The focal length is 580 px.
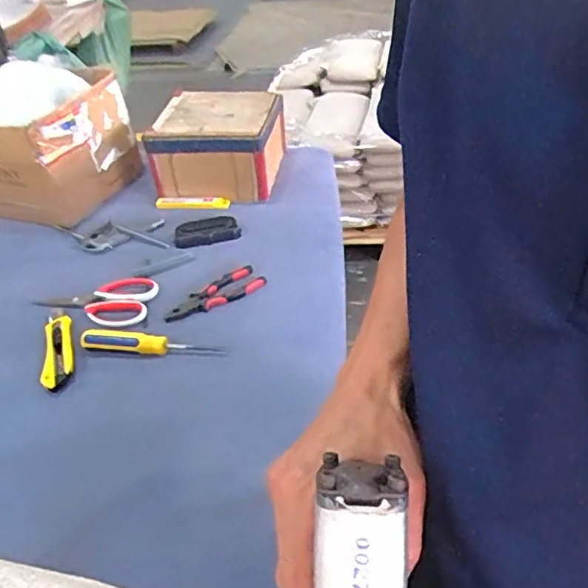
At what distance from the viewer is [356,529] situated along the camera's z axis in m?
0.256

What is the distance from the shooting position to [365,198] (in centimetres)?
208.9

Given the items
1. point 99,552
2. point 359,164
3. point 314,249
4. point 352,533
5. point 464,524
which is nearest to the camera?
point 352,533

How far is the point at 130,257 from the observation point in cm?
94.3

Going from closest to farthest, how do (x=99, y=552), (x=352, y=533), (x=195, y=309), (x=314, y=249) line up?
(x=352, y=533) < (x=99, y=552) < (x=195, y=309) < (x=314, y=249)

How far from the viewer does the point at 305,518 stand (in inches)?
11.58

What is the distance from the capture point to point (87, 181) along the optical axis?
3.382 ft

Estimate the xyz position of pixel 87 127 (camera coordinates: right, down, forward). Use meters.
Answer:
(-0.355, -0.285, 0.987)

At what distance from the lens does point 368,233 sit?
2.126 meters

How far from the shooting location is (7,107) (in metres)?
1.038

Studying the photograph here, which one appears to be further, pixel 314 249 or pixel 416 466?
pixel 314 249

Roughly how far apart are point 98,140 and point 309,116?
4.081 feet

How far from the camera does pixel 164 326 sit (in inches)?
31.50

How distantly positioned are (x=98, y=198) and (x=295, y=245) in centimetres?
40.0

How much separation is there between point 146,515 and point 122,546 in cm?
3.9

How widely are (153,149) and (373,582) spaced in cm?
85.8

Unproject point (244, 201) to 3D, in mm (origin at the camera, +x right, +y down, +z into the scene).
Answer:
(-92, -169, 1055)

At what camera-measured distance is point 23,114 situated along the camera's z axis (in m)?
1.087

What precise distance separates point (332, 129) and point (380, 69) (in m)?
0.416

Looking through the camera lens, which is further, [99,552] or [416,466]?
[99,552]

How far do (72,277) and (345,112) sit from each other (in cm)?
146.5

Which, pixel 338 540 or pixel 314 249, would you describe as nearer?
pixel 338 540

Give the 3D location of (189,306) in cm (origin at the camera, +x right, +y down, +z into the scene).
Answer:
(-15.1, 1.8, 83.6)
